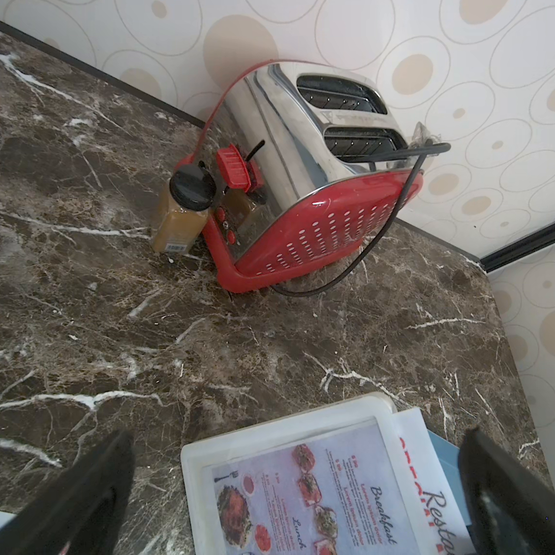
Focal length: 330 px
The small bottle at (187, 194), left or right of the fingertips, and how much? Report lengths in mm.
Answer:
100mm left to line up with the small bottle at (187, 194).
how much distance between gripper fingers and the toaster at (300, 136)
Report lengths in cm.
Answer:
The gap is 26.3cm.
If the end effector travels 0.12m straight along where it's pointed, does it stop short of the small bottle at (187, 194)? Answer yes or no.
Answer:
yes
